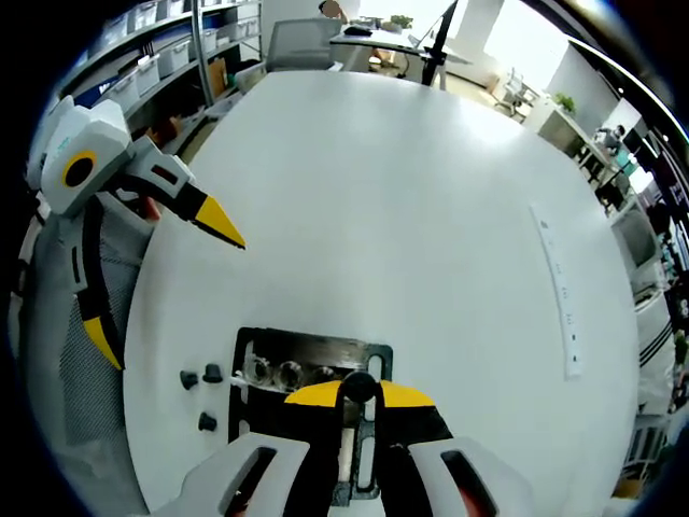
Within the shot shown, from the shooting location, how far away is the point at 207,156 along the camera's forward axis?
0.882 feet

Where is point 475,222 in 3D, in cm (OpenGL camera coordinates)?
(16.0, 6.8, -27.2)

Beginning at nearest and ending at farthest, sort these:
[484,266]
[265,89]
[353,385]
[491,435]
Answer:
[353,385]
[491,435]
[484,266]
[265,89]

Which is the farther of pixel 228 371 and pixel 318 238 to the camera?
pixel 318 238

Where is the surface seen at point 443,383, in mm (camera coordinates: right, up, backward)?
(84, -106, -190)

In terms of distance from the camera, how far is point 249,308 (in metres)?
0.20

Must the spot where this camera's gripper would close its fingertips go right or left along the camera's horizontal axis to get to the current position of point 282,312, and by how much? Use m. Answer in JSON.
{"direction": "left", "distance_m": 0.071}

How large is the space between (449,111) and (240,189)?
49.4cm

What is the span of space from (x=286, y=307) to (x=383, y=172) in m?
0.21

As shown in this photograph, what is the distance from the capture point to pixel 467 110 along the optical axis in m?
0.44

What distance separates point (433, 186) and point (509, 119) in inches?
24.14

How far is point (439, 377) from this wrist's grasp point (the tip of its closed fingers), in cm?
10.8

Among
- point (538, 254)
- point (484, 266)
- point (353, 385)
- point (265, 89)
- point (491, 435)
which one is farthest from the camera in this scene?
point (265, 89)

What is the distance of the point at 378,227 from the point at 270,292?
0.13 m

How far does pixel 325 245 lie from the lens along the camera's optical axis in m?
0.23

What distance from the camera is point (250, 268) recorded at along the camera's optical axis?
0.693 feet

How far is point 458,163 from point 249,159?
1.067ft

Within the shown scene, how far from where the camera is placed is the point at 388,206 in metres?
0.26

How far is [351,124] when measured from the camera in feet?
1.07

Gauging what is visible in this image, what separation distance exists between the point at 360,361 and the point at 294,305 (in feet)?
0.28

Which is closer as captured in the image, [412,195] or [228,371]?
[228,371]

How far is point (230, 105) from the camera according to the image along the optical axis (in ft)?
4.23

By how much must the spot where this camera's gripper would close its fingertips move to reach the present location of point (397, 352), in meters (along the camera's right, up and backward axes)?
(0.034, -0.011, -0.072)

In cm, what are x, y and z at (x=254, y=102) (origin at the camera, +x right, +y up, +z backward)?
(-21.1, 35.7, -34.4)

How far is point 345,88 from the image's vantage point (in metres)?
0.40

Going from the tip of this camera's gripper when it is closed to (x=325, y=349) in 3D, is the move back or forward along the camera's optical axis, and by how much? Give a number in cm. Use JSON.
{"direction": "forward", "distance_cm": 2.6}

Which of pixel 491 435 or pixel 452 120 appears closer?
pixel 491 435
